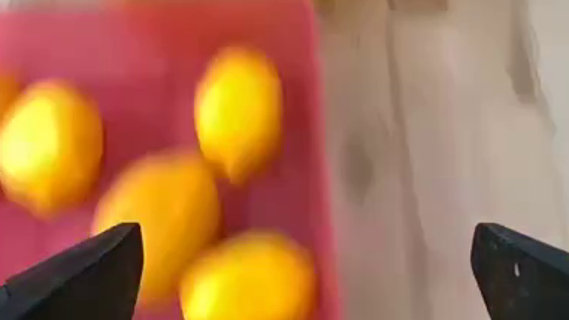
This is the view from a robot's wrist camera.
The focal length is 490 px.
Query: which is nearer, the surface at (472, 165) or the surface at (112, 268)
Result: the surface at (112, 268)
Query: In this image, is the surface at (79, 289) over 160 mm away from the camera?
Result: no
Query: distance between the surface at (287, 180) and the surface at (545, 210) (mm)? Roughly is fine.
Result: around 149 mm
